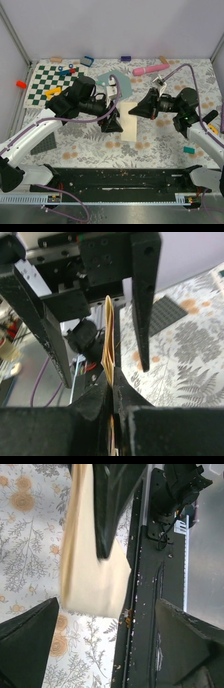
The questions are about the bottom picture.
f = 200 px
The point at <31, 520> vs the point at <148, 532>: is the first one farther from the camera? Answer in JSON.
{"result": false}
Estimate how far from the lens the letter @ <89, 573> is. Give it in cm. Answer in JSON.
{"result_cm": 10.8}
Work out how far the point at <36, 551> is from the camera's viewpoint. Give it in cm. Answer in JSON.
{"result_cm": 38.8}
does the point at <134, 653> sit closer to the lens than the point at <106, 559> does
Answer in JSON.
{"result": false}
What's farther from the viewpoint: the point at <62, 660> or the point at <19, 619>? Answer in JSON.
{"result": "point at <62, 660>"}
